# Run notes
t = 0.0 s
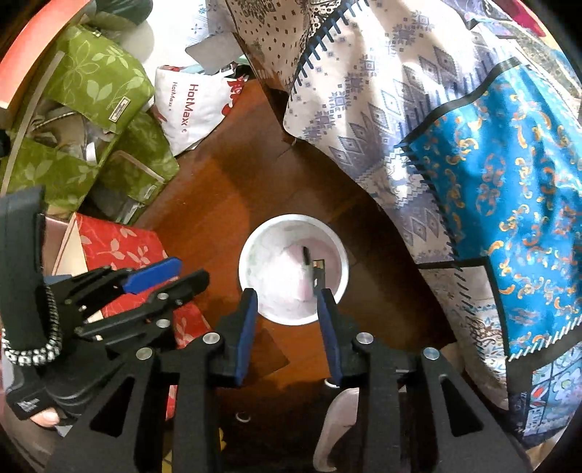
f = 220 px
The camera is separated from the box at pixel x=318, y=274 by 0.515 meters.
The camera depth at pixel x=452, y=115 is 0.108 meters.
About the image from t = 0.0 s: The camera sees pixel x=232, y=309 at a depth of 0.599 meters.
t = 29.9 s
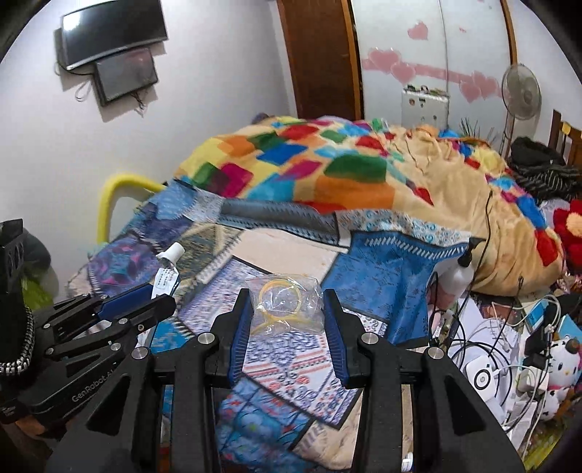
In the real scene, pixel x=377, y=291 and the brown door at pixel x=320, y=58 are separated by 2.761 meters, point to point.
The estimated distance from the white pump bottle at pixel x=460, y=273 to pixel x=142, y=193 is 1.567 meters.
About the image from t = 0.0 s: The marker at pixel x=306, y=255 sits 0.527 meters from the camera.
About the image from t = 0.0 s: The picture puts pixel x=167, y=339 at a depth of 0.089 meters.
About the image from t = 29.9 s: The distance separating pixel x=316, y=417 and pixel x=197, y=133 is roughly 1.813 meters.
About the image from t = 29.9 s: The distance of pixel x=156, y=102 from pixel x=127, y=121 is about 0.259 meters.
